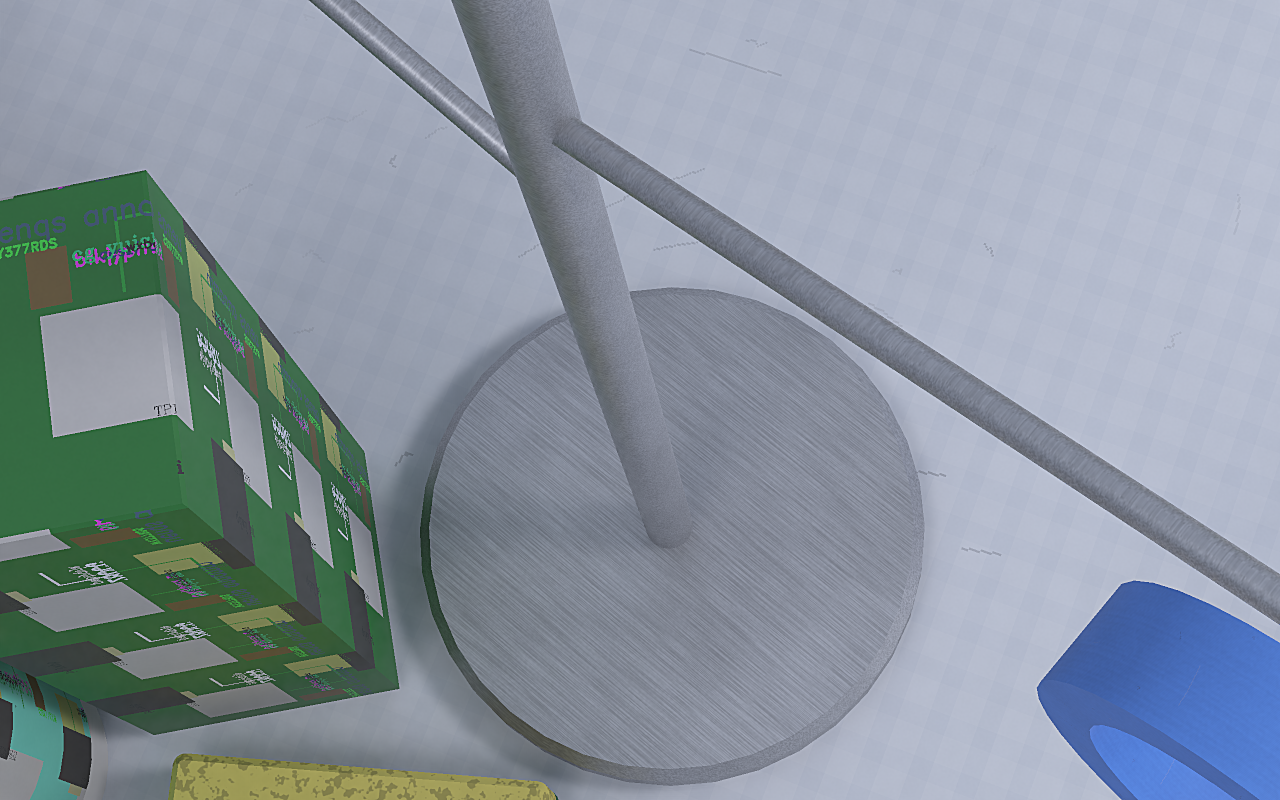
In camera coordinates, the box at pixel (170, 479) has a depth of forty-four centimetres.
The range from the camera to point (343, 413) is sixty-six centimetres.
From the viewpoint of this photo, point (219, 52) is seventy centimetres away.
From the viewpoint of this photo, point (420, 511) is sixty-six centimetres away.
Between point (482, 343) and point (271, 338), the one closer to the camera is point (271, 338).
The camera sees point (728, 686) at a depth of sixty-two centimetres.
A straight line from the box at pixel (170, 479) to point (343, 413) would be twenty-three centimetres long.
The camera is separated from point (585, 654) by sixty-three centimetres.
